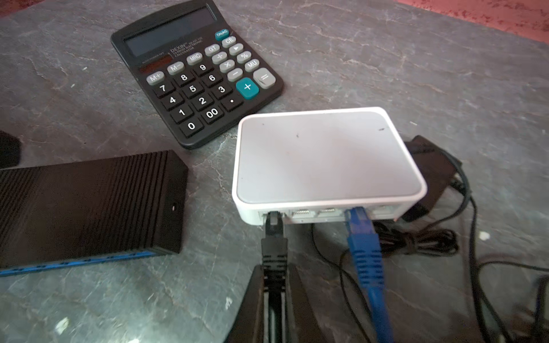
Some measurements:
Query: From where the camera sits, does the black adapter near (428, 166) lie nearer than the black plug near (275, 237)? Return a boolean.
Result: false
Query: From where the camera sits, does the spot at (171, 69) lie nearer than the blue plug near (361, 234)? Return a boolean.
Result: false
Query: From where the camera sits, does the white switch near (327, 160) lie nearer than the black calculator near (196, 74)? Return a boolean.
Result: true
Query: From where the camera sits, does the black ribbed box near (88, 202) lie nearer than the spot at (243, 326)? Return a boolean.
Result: false
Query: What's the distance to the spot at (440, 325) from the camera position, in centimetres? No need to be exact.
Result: 11 cm
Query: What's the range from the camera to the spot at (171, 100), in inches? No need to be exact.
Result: 7 in
